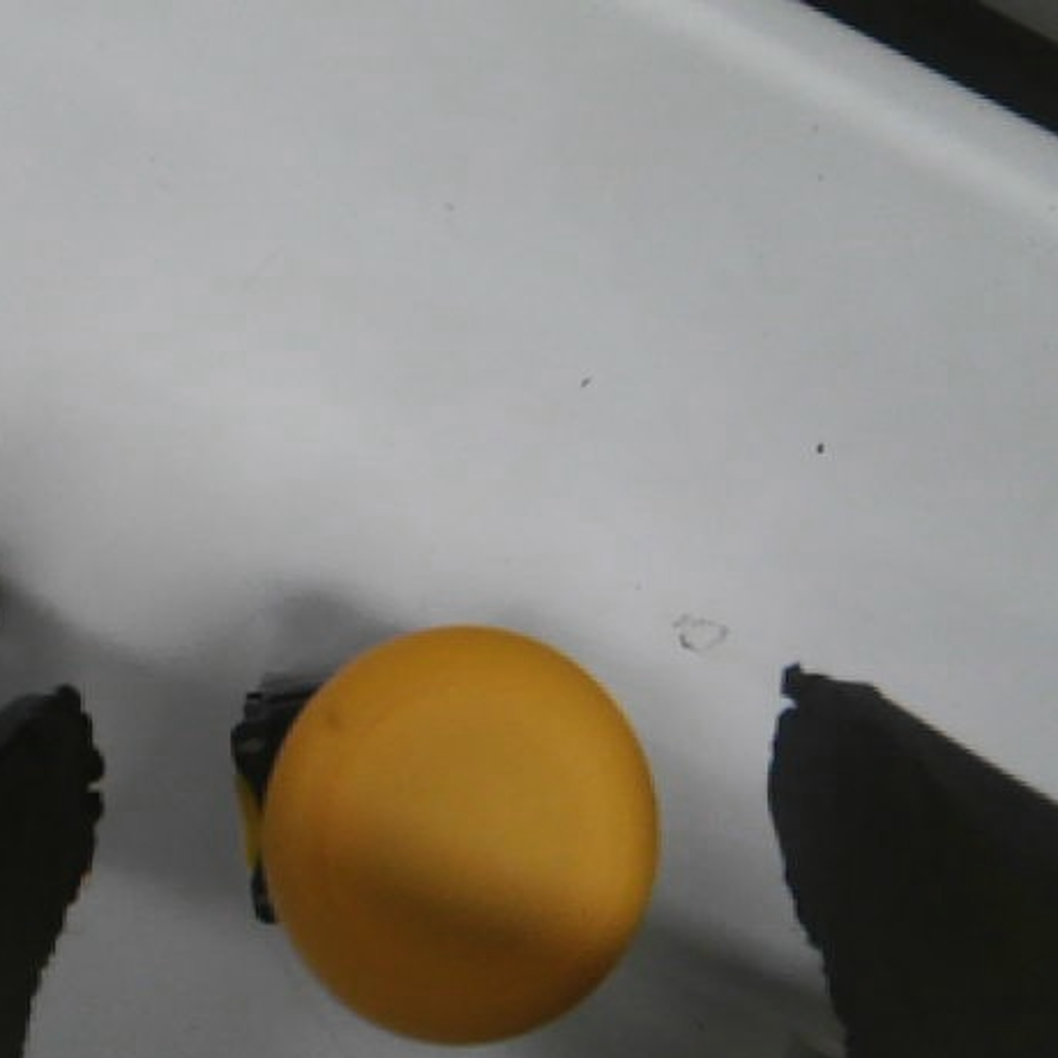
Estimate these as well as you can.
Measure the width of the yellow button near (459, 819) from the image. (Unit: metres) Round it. 0.04 m, roughly.
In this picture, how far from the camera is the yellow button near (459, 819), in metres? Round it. Roughly 0.11 m from the viewpoint.
